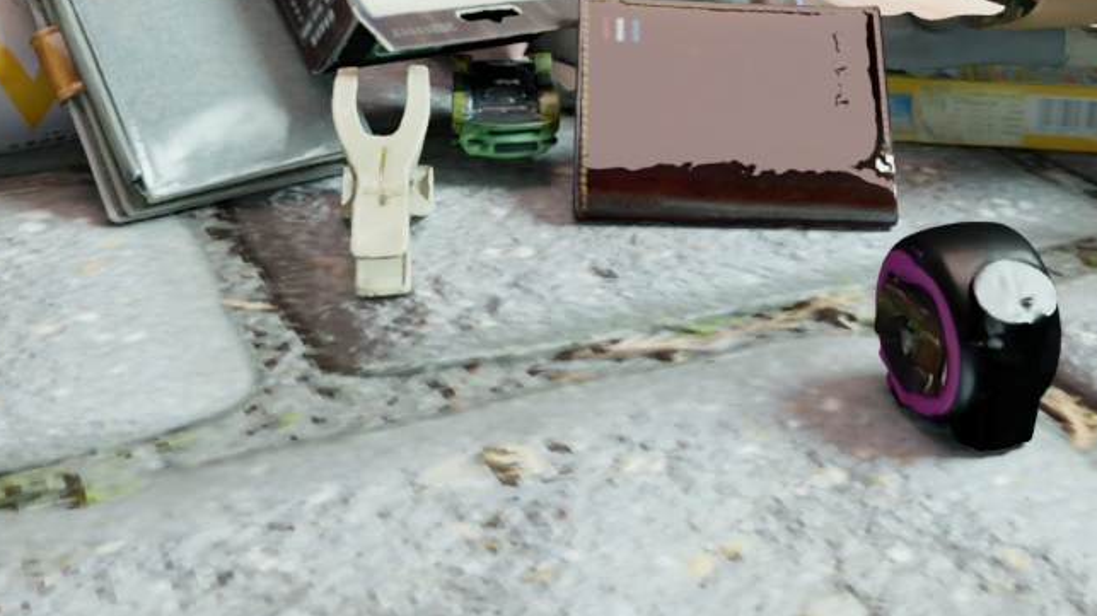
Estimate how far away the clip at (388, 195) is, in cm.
54.5
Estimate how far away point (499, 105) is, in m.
0.618
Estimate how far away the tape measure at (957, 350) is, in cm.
44.5
